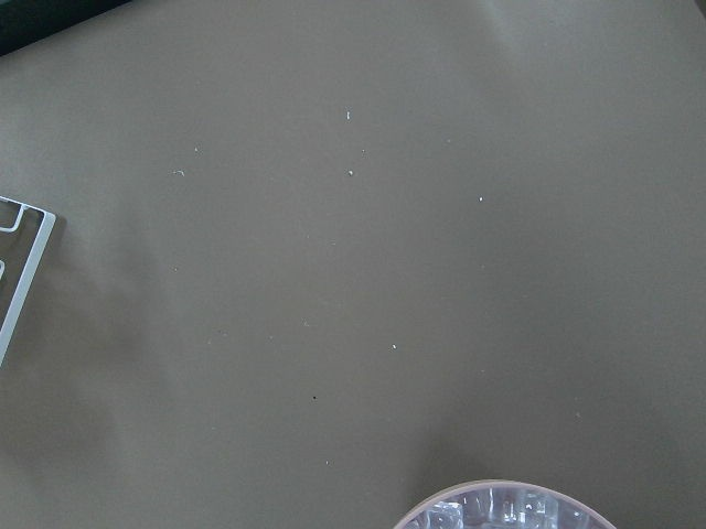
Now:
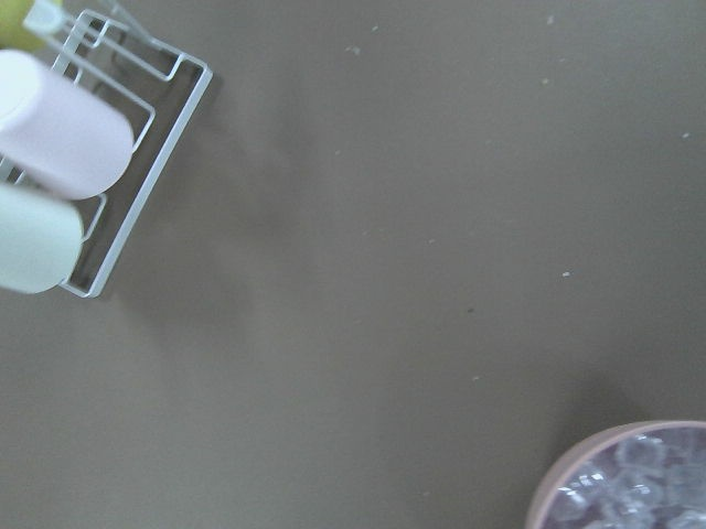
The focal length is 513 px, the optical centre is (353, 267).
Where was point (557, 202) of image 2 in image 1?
[378, 280]
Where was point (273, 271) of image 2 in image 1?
[131, 391]
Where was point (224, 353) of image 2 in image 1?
[96, 478]
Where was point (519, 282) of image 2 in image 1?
[356, 361]
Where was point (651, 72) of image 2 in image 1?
[442, 147]
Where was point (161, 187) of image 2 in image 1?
[21, 330]
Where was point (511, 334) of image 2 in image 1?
[357, 412]
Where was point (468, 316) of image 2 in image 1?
[315, 402]
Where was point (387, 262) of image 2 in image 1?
[234, 364]
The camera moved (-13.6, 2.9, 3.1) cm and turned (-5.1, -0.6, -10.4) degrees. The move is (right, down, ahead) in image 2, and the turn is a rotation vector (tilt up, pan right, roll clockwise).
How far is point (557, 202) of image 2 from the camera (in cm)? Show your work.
In image 1: (378, 280)
Lens distortion: small
Corrected for the turn = (378, 280) rotated by (5.1, 0.6, 10.4) degrees = (385, 239)
Shift in x = 385 − 557 = -172 px
Pixels from centre = 385 − 353 = 32 px
Depth = (focal length × move right − pixels from centre × move ahead) / shift = (513 × (-13.6) − 32 × 3.1) / (-172) = (-6976.8 − 99.2) / (-172) = -7076 / (-172) = 41.1 cm
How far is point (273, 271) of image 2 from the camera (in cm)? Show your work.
In image 1: (131, 391)
Lens distortion: small
Corrected for the turn = (131, 391) rotated by (5.1, 0.6, 10.4) degrees = (126, 303)
Shift in x = 126 − 273 = -147 px
Pixels from centre = 126 − 353 = -227 px
Depth = (focal length × move right − pixels from centre × move ahead) / shift = (513 × (-13.6) − (-227) × 3.1) / (-147) = (-6976.8 − (-703.7)) / (-147) = -6273.1 / (-147) = 42.7 cm
